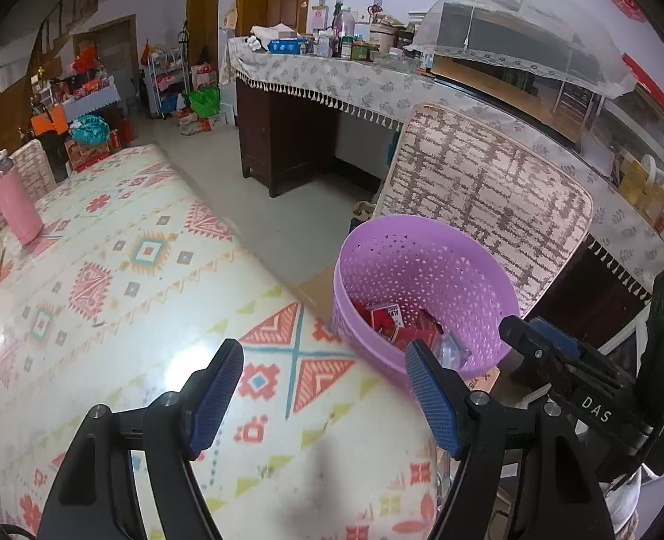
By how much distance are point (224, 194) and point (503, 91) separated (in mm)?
1634

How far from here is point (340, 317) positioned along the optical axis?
0.243 meters

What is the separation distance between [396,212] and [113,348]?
55.7 centimetres

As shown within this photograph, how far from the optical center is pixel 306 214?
5.140 ft

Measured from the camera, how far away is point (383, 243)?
0.346 m

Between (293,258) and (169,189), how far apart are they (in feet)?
3.221

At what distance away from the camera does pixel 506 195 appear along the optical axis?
402 millimetres

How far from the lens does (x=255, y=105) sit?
4.136 ft

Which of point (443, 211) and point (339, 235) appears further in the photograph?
point (339, 235)

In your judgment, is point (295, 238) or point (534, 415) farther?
point (295, 238)

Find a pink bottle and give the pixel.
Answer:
(15, 197)

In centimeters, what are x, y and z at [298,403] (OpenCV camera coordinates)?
(-2.5, 10.3, 19.0)

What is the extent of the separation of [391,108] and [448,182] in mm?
480

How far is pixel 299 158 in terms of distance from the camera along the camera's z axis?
1602 mm

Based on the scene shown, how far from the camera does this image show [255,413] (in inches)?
7.10

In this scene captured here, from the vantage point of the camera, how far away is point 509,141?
369 mm

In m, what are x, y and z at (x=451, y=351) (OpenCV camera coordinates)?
(0.156, 0.106, 0.318)

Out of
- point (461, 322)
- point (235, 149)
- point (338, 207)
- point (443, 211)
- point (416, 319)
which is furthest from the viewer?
point (235, 149)

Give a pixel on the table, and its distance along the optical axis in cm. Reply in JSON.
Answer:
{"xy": [159, 285], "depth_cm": 24.5}
